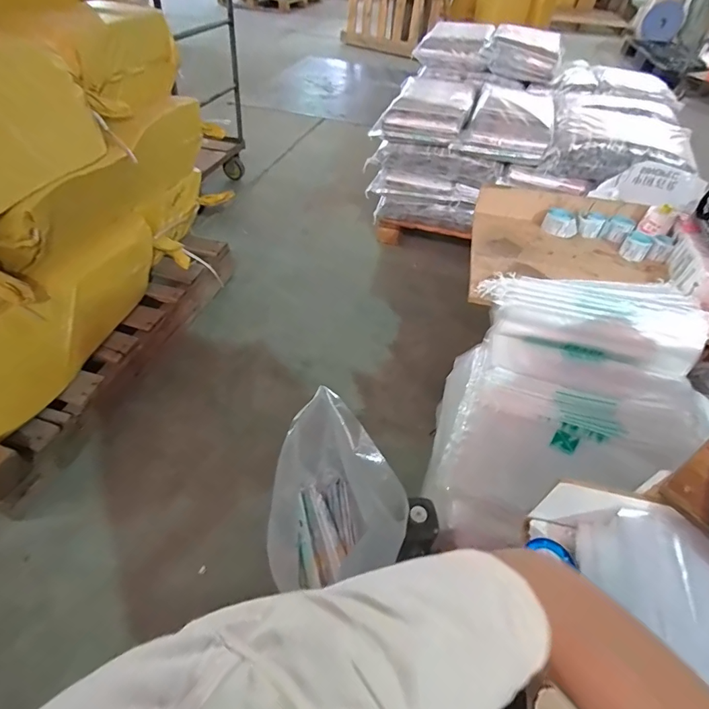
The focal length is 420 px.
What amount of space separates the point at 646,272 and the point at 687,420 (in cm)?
39.8

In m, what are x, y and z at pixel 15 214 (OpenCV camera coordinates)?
(-0.777, -0.322, 0.959)

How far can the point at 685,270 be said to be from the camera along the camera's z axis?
103.2 centimetres

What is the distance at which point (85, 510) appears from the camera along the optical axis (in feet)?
3.73

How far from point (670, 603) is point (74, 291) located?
1.41 m

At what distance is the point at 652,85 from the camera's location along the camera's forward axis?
2.07 meters

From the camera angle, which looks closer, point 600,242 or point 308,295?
point 600,242

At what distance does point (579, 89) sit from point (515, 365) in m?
1.89

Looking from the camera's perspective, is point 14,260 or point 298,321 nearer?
point 14,260

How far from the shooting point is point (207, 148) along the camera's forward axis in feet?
7.05

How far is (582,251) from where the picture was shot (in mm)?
1145

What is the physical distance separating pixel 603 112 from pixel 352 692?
87.32 inches

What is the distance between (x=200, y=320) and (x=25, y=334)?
1.755 feet

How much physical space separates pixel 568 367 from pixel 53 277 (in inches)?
52.34

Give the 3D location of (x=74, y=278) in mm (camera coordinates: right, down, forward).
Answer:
(-778, -212, 1161)

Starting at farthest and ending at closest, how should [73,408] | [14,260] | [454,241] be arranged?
[454,241]
[73,408]
[14,260]

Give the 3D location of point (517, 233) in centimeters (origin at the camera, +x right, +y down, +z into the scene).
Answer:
(45.9, -34.0, 117.7)

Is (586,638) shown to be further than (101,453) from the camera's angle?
No

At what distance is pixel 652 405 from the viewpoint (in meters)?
0.92

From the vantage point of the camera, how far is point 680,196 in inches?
51.51

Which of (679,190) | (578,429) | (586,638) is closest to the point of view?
(586,638)

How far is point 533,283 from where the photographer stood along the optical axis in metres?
0.96

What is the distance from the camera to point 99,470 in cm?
117.3
